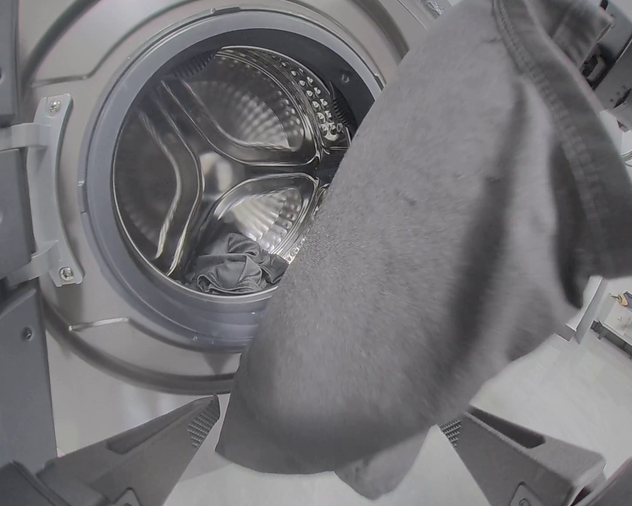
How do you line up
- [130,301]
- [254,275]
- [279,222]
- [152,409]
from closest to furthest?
[130,301], [152,409], [254,275], [279,222]

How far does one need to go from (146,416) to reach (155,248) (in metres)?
0.324

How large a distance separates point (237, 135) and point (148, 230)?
252mm

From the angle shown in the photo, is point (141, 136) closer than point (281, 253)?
Yes

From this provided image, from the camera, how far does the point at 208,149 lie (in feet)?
1.265

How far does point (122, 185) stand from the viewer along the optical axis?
329mm

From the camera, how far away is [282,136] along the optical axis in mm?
491

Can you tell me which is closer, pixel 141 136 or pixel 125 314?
pixel 125 314

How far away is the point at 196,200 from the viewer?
40.4 centimetres

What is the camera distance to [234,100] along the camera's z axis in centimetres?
39.8

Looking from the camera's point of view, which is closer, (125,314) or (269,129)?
(125,314)

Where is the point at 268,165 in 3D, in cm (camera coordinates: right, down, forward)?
(-10.2, -19.1, 47.9)

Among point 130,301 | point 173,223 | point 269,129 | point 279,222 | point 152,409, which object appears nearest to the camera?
point 130,301

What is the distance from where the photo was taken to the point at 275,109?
457 mm

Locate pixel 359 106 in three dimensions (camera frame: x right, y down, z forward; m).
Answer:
(0.050, -0.175, 0.244)

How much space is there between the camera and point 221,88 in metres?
0.377

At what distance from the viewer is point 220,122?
389 millimetres

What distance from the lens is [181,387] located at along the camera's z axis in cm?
19.0

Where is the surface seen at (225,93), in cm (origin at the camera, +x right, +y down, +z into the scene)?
(-17.6, -31.7, 38.4)

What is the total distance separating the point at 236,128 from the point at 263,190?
0.143 metres

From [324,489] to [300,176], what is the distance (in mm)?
677

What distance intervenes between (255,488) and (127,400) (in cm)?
30.5

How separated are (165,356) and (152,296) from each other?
0.214 feet
